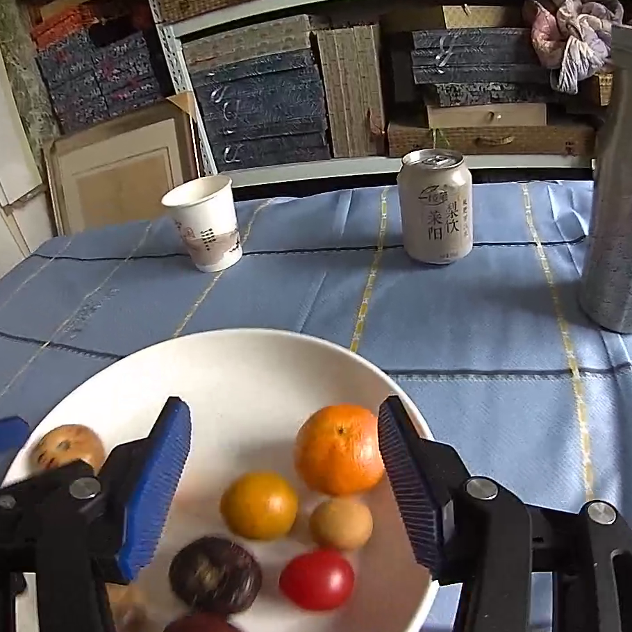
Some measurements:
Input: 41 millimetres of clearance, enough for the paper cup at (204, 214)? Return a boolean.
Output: False
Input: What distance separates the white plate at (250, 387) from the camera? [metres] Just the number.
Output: 0.276
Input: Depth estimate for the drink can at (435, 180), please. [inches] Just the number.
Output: 12.5
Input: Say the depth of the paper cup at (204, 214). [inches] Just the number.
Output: 15.7
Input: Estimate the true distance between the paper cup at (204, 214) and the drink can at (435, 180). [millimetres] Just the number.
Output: 213
